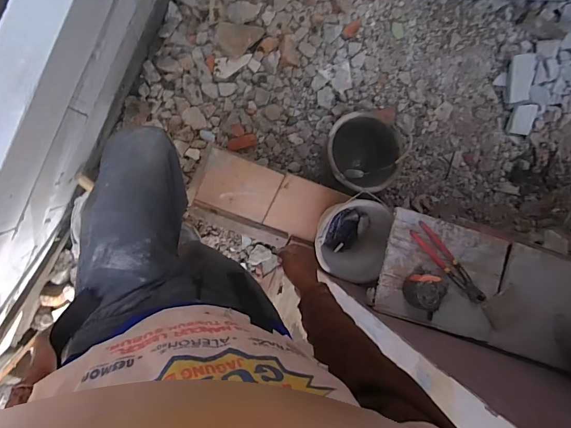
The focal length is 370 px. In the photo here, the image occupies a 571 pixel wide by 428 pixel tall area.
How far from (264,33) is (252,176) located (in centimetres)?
67.5

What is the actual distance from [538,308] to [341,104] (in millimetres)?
974

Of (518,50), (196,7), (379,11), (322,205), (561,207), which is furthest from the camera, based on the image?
(561,207)

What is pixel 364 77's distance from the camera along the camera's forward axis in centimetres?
159.4

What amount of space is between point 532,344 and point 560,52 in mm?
1430

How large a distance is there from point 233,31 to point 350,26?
49.7 cm

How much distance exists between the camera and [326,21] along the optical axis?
1531 mm

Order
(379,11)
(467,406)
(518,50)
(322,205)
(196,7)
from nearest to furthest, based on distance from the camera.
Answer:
1. (467,406)
2. (322,205)
3. (196,7)
4. (379,11)
5. (518,50)

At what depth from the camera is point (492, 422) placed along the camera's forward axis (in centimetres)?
53.3

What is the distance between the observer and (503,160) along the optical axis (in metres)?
1.890

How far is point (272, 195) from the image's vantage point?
4.015ft

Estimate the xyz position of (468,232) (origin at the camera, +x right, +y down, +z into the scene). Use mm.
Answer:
(440, 42, 965)

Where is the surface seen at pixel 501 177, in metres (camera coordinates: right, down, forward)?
(1.021, -0.185, 1.899)

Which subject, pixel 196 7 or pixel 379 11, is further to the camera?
pixel 379 11

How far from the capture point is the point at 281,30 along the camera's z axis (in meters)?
1.474

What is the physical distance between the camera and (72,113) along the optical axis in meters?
0.893

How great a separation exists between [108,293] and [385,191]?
1.346 meters

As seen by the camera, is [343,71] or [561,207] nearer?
[343,71]

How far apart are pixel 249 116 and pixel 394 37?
2.453 ft

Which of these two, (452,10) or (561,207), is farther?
(561,207)

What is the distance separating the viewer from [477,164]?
1.832m

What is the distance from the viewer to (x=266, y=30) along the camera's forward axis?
1.467 m

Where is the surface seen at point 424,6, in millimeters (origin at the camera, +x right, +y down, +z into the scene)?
(597, -913, 1639)
